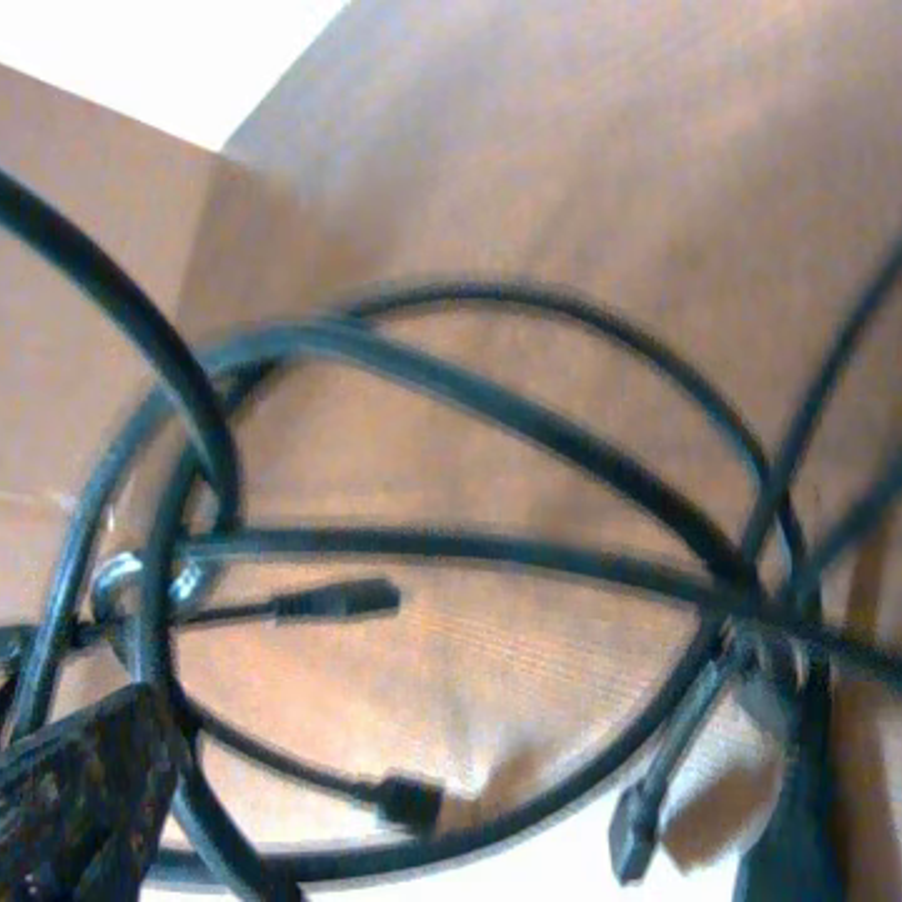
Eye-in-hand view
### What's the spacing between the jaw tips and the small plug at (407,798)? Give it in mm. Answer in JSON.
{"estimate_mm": 215}

